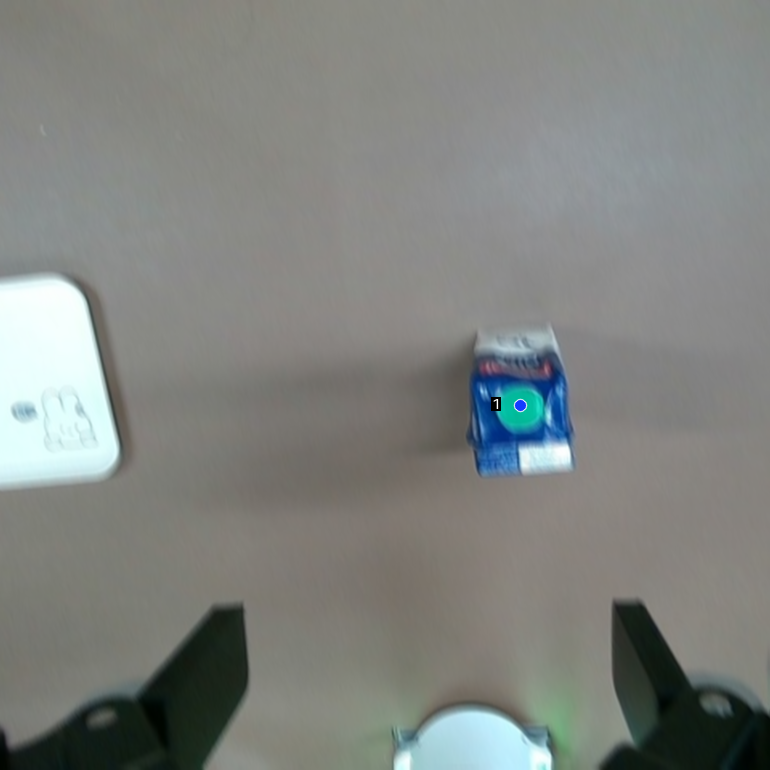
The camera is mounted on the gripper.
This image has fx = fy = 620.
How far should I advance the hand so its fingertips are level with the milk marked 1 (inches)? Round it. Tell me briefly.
Around 11 in forward.

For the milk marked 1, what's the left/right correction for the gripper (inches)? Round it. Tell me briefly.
From here, 2 in right.

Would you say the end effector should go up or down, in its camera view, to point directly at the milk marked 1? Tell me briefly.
Shift up, then it points at the milk marked 1.

